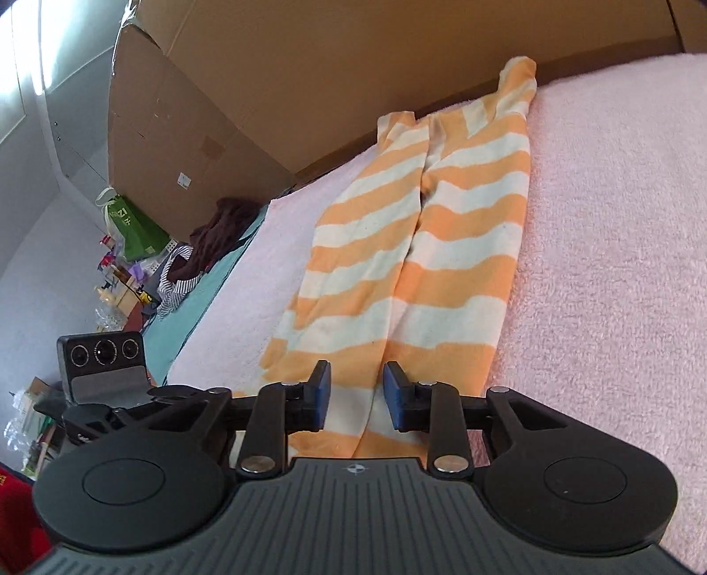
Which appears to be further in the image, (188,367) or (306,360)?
(188,367)

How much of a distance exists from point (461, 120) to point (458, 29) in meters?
0.11

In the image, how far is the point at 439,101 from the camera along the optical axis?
1.193 ft

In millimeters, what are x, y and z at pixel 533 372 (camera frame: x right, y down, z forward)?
(73, 34, 121)

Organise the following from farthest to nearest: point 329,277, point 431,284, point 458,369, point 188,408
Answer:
point 329,277, point 431,284, point 458,369, point 188,408

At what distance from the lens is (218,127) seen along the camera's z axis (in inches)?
22.84

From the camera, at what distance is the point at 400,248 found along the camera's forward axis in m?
0.21

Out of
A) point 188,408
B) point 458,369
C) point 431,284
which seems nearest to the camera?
point 188,408

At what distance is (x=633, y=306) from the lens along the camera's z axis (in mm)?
102

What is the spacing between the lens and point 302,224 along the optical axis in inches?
17.28

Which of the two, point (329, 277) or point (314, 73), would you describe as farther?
point (314, 73)

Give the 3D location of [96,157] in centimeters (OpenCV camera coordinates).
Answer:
(-149.1, -75.6, 130.7)

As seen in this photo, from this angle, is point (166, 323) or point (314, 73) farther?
point (166, 323)

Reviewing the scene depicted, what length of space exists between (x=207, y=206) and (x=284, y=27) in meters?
0.69

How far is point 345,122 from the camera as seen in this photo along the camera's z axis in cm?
44.8

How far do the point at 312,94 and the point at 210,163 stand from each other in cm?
41.2

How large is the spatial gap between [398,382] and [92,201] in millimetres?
2408

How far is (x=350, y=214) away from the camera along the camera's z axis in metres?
0.28

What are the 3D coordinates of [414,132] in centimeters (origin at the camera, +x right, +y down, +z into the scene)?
(5.9, -16.7, 31.6)

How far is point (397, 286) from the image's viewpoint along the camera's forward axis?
194 millimetres

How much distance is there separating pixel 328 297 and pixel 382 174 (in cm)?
13.4

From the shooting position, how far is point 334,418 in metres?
0.15

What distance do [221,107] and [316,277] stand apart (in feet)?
1.43
